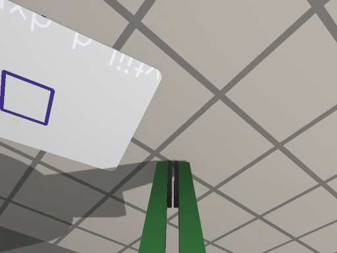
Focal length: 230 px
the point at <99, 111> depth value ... 8.4cm
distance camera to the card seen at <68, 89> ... 7.9cm
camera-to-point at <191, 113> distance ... 8.6cm
